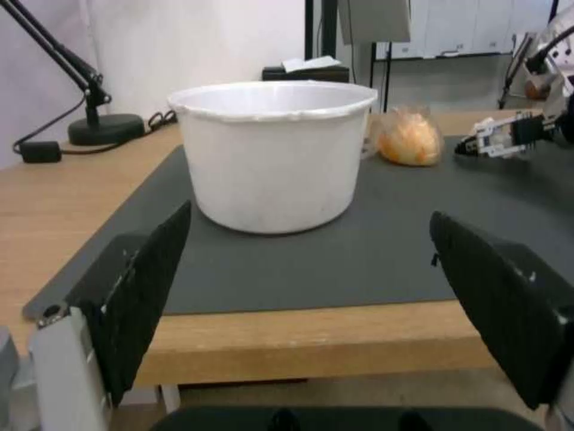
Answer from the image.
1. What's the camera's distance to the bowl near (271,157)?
About 24.8 cm
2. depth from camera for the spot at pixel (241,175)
About 25.8 cm
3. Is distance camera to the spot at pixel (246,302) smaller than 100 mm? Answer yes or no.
No
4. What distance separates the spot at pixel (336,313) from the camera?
About 21.9 cm
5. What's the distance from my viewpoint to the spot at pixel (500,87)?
About 292.8 cm
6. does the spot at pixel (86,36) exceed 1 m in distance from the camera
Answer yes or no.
No
